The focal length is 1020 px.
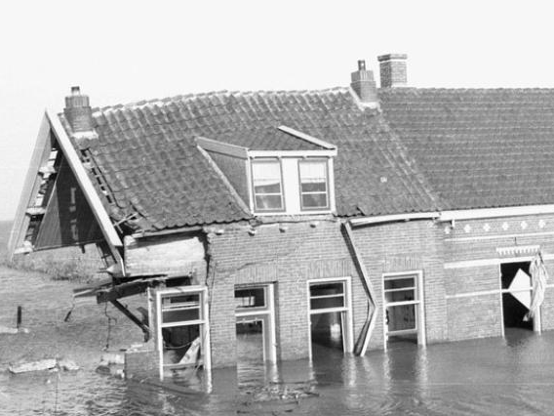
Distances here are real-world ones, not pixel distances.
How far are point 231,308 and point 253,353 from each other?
4.50m

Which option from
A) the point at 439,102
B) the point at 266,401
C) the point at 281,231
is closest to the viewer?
the point at 266,401

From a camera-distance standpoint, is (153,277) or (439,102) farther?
(439,102)

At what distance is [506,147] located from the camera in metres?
29.1

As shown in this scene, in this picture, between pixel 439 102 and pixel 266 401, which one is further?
pixel 439 102

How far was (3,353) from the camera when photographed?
30550 millimetres

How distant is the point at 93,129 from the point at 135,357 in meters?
5.79

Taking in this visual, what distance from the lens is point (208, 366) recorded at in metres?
22.9

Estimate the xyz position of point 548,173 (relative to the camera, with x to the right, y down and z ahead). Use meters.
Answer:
(7.54, -0.96, 28.49)

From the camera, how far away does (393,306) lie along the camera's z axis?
1034 inches

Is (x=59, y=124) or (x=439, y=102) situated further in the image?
(x=439, y=102)

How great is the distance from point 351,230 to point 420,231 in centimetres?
203

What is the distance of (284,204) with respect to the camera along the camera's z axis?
23863 mm

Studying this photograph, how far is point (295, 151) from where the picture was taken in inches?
938

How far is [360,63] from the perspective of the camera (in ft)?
94.3

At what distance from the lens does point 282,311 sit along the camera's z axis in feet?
78.4

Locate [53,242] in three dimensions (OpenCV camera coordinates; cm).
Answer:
(-559, 86, 2549)

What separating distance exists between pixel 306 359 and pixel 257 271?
2.57 m

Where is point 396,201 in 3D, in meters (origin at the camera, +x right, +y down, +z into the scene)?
(2.97, -0.16, 25.46)

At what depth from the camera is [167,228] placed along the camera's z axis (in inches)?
882

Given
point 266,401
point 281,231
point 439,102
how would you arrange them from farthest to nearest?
point 439,102, point 281,231, point 266,401

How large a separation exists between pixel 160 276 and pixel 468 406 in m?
7.33

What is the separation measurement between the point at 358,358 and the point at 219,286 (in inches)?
158
